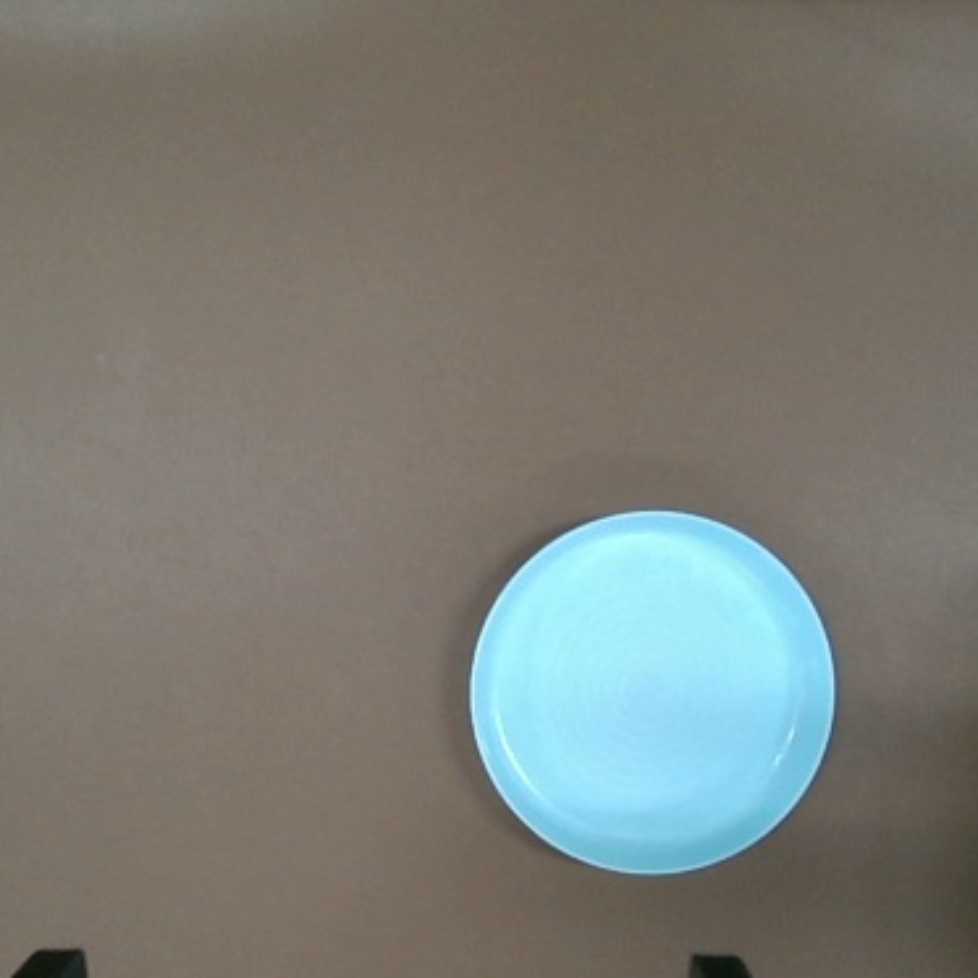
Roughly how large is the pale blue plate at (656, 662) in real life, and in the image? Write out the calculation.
Real size ≈ 18.5 cm
Edge pixels: (651, 512), (651, 871)
Size in the image = 871 - 512 = 359 px
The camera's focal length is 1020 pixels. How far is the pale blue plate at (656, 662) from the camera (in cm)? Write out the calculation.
Distance from the camera = focal length · real size / size in the image = 1020 · 18.5 / 359 = 52.6 cm
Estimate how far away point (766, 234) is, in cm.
53.0
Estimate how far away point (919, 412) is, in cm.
53.2
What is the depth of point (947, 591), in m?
0.535
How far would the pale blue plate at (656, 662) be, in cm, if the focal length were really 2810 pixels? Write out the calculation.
Distance from the camera = focal length · real size / size in the image = 2810 · 18.5 / 359 = 144.8 cm
